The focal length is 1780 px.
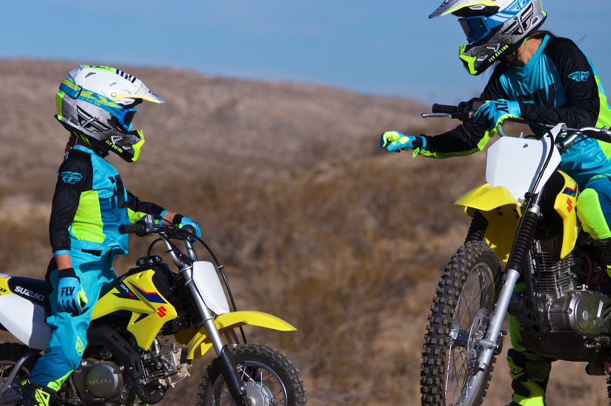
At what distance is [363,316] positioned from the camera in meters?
26.7

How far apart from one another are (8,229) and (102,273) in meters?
27.6

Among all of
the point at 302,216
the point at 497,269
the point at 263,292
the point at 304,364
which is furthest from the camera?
the point at 302,216

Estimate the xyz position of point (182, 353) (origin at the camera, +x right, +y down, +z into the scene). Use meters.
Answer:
(-0.71, 0.87, 10.34)

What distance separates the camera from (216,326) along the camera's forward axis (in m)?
9.90

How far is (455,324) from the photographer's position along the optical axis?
29.8 ft

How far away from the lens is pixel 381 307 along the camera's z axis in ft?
91.7

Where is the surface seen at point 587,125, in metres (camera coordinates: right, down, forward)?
(1.48, -0.41, 9.32)

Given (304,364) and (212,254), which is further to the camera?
(304,364)

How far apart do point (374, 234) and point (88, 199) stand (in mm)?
23356

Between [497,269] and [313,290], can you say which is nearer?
[497,269]

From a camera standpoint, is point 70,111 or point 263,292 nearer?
point 70,111

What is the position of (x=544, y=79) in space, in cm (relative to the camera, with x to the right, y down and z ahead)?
(135, -69, 999)

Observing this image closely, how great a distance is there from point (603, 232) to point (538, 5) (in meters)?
1.45

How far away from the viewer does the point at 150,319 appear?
10.0m

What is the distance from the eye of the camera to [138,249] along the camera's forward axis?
33.7 meters

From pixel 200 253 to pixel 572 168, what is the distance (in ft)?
74.0

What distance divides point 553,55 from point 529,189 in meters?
1.28

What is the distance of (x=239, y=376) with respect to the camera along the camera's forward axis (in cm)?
986

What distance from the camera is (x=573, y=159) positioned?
992cm

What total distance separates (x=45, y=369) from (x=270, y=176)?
40945 mm

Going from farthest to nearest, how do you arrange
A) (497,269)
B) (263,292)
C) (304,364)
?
1. (263,292)
2. (304,364)
3. (497,269)

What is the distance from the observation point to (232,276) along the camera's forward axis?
3185cm
